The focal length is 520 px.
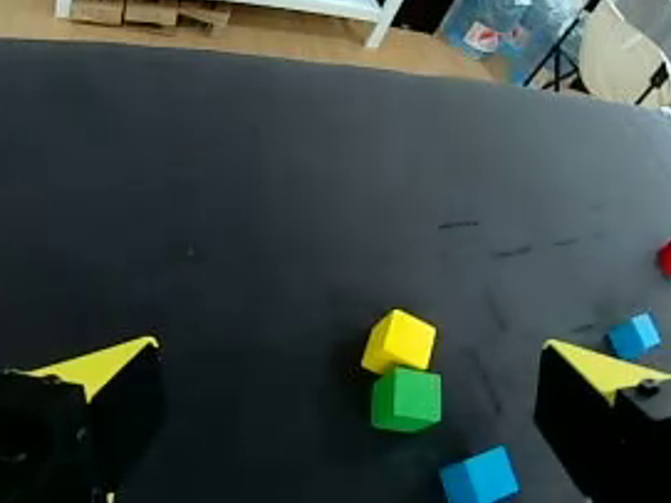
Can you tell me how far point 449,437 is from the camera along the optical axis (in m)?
0.312

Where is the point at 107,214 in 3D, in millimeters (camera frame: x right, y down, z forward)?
(-141, -19, 301)

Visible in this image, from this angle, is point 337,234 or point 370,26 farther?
point 370,26

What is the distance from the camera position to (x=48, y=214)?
282mm

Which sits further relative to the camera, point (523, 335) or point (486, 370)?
point (523, 335)

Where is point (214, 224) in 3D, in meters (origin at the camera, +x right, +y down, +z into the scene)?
(-0.078, -0.016, 0.328)

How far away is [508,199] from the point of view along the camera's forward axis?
45.9 centimetres

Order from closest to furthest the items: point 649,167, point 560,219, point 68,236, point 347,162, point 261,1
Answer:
point 68,236 < point 347,162 < point 560,219 < point 649,167 < point 261,1

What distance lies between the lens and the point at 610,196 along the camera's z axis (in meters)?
0.536

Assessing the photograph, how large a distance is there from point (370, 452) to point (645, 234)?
1.410 ft

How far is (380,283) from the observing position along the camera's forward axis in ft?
1.165

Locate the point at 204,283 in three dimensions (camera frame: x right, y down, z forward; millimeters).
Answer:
(-78, 21, 305)

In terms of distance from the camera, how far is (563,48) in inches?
68.53

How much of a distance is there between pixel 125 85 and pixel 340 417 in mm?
279

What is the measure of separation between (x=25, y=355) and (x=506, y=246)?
36.3cm

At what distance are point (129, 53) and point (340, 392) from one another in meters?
0.302

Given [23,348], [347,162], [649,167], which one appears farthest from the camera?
[649,167]

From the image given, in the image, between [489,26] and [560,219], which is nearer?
[560,219]

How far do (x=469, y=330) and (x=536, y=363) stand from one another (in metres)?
0.062

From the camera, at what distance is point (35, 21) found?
1.300 metres

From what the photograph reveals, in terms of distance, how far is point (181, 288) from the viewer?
0.976 ft

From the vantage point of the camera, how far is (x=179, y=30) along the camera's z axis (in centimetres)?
150.5

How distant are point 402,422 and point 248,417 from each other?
84mm
